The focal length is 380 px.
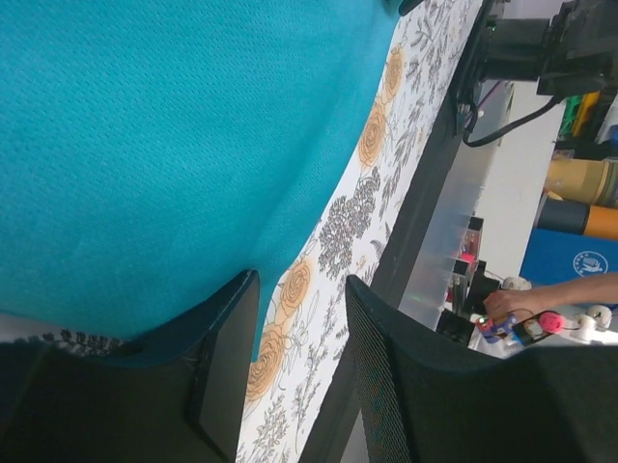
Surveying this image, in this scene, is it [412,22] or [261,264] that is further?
[412,22]

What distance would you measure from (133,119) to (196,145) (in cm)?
2.0

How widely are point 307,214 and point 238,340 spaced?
7.2 cm

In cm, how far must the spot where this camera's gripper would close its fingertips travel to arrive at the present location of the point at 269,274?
1.7

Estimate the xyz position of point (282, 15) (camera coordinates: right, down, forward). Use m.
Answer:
(-0.006, -0.071, 0.122)

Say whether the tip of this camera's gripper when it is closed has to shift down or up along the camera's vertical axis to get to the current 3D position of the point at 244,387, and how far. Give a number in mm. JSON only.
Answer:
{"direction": "down", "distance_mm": 33}

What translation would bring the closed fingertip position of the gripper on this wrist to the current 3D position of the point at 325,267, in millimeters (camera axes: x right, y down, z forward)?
(16, 1, 72)

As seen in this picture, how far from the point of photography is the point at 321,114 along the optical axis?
6.08 inches

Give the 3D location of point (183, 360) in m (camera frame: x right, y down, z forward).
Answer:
(-0.021, 0.022, 0.067)

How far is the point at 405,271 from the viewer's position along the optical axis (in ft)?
1.299

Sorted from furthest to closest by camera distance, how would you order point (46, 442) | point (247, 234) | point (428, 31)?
point (428, 31)
point (247, 234)
point (46, 442)

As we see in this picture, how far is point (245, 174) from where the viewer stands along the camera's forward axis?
0.409ft

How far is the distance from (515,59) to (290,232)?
1.218 ft

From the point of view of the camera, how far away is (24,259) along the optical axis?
0.252ft

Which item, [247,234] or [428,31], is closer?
[247,234]

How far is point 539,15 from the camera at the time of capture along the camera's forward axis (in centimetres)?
59.5

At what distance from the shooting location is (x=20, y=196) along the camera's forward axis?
73mm

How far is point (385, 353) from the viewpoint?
78 millimetres

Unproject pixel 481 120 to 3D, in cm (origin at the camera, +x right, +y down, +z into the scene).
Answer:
(26.2, -16.7, 54.8)

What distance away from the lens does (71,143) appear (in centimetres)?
7.9

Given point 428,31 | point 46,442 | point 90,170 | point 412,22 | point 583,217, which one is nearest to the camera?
point 46,442

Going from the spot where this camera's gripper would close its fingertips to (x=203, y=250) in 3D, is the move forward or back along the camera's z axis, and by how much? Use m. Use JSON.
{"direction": "back", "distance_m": 0.032}

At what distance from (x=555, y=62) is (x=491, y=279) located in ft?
2.598

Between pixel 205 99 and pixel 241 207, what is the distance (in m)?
0.036

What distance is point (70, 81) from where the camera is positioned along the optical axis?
3.05 inches

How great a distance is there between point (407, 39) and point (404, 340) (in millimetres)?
222

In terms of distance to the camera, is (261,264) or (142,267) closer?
(142,267)
